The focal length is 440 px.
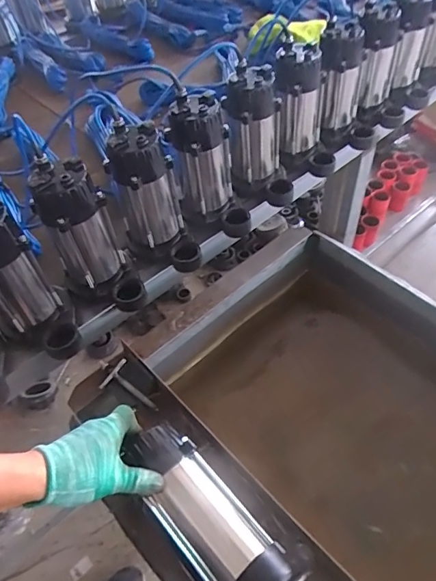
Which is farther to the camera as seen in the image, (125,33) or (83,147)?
(125,33)

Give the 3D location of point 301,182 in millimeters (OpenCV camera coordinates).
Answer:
(183, -235, 973)

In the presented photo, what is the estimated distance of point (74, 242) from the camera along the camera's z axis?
2.480ft

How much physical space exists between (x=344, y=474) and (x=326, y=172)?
1.928ft

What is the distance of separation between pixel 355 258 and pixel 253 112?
1.071 feet

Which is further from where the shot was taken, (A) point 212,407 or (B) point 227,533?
(A) point 212,407

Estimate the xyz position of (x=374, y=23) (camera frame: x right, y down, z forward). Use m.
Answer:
(0.319, -0.545, 0.909)

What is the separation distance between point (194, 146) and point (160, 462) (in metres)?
0.497

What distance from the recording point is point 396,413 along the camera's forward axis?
0.793 meters

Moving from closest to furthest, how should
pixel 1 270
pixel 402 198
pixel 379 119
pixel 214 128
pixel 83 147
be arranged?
1. pixel 1 270
2. pixel 214 128
3. pixel 379 119
4. pixel 83 147
5. pixel 402 198

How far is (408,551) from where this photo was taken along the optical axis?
2.282ft

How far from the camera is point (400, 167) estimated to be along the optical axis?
6.235 feet

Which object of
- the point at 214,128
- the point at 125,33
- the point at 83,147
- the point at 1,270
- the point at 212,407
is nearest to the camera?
the point at 1,270

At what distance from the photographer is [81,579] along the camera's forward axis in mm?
1183

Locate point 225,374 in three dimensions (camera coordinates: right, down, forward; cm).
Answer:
(1.5, 17.8, 93.6)

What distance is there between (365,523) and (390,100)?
36.04 inches

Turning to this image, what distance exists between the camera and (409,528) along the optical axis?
709 mm

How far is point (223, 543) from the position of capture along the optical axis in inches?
19.70

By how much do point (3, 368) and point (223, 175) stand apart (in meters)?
0.501

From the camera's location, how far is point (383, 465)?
76.3 cm

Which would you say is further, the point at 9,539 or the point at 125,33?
the point at 125,33

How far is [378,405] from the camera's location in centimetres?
81.1

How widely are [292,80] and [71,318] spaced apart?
1.961ft
